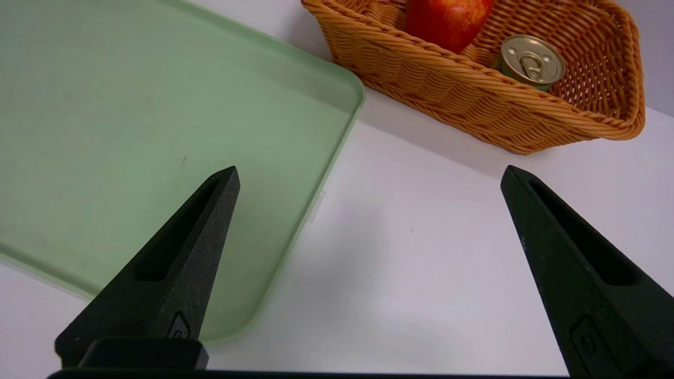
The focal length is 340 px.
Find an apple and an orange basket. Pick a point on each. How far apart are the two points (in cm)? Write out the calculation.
Apple: at (445, 21), depth ≈ 31.9 cm
Orange basket: at (525, 119), depth ≈ 28.4 cm
Gap across the image ≈ 11.4 cm
Depth gap = 31.9 - 28.4 = 3.5 cm
Total distance = √(gap across the image² + depth gap²) = √(11.4² + 3.5²) = 11.9 cm
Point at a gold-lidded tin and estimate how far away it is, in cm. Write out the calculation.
Pixel: (529, 62)
Edge pixels: (501, 48), (563, 73)
Size in the image = √((563 - 501)² + (73 - 48)²) = 67 px
Actual size ≈ 6.5 cm
Depth = focal length × actual size / size in the image = 340 × 6.5 / 67 = 33.0 cm
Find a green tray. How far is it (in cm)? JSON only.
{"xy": [155, 95], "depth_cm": 29.5}
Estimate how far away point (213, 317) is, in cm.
22.3
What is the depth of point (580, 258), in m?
0.074
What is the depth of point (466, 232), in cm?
28.9
